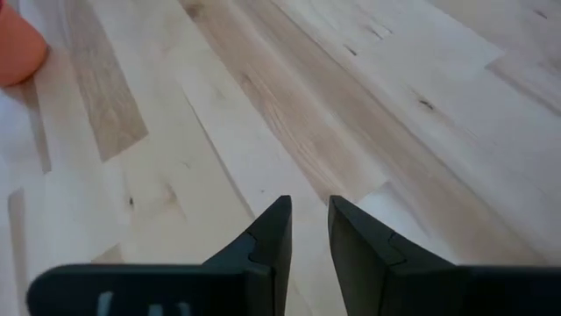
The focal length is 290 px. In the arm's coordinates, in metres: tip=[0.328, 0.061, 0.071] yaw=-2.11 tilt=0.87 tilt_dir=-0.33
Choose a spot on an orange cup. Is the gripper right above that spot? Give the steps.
Orange cup: at (22, 40)
Where the gripper would land: (332, 247)
Offset right in the image ≈ -0.295 m
Offset up in the image ≈ 0.209 m
Image right, in the arm's axes = (cos(yaw), sin(yaw)) = (cos(-2.11), sin(-2.11)) = (-0.513, -0.858)
Image up, in the arm's axes = (-sin(yaw), cos(yaw)) = (0.858, -0.513)
Move = offset right × image right + offset up × image up = -0.295 × (-0.513, -0.858) + 0.209 × (0.858, -0.513) = (0.331, 0.146) m
New position = tip + move = (0.328, 0.061) + (0.331, 0.146) = (0.659, 0.207) m
Length of the move = √(0.331² + 0.146²) = 0.362 m
Lined up (within 0.02 m)? 0.362 ≥ 0.02, so no
